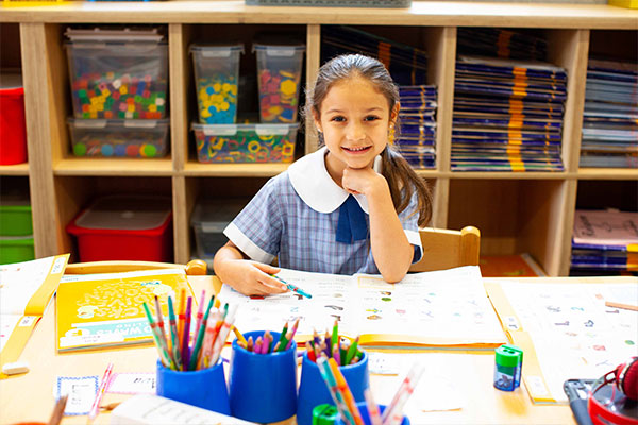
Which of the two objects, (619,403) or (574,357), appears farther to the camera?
(574,357)

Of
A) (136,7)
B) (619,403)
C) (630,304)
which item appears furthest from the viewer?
(136,7)

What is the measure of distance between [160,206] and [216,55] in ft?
2.00

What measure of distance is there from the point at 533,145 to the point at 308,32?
78cm

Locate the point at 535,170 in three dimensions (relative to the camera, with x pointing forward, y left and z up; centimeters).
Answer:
(223, -66, 13)

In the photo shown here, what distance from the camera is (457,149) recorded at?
2.25 m

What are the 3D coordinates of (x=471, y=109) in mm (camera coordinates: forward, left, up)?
(2238, -468, 315)

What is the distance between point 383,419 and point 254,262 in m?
0.59

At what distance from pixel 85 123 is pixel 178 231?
44cm

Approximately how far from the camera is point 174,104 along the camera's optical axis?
2123 millimetres

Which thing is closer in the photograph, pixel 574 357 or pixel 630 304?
pixel 574 357

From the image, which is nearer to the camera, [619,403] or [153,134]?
[619,403]

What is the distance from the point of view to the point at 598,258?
2299mm

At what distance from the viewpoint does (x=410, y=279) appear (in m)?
1.33

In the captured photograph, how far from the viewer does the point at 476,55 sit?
2.29 meters

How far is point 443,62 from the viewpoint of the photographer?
6.98ft

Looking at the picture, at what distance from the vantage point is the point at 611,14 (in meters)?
2.17

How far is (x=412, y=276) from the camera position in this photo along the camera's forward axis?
134cm

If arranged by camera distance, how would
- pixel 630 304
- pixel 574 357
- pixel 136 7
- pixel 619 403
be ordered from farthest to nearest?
pixel 136 7, pixel 630 304, pixel 574 357, pixel 619 403

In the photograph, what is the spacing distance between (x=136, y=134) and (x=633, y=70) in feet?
5.12

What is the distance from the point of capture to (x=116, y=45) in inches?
85.8

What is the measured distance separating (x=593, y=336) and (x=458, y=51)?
1410 mm

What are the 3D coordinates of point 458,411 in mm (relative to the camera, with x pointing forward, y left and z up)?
(923, -177, -252)
